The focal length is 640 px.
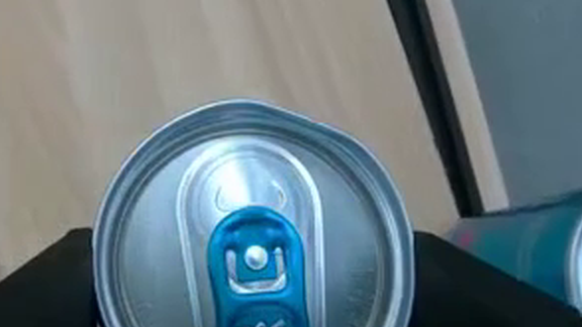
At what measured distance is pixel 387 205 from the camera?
104mm

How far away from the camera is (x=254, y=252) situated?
0.099 m

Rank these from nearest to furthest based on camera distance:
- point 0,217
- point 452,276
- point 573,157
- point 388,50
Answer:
point 452,276 < point 0,217 < point 388,50 < point 573,157

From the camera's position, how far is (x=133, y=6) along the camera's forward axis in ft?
0.946

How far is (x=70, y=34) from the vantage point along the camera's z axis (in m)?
0.278

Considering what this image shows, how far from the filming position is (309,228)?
0.338 feet

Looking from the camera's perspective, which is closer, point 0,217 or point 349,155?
point 349,155

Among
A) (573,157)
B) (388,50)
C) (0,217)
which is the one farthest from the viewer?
(573,157)

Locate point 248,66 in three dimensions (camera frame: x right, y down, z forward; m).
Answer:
(-0.020, -0.045, 0.296)

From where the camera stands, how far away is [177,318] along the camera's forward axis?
98 mm

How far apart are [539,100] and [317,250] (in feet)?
4.024

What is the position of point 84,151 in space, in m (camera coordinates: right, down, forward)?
(-0.089, -0.005, 0.267)

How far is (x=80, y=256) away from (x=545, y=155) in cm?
122.0

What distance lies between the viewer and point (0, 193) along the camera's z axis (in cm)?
25.7

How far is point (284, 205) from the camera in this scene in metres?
0.102

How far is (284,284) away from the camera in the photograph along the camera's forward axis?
10.0 centimetres

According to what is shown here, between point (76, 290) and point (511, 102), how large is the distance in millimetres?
1224

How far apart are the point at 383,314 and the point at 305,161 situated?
0.085 ft

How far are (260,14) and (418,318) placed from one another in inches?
8.96

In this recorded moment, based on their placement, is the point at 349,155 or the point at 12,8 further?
the point at 12,8

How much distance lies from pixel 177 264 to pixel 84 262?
1.5 cm

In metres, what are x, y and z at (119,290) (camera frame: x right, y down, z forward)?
(-0.026, 0.019, 0.095)
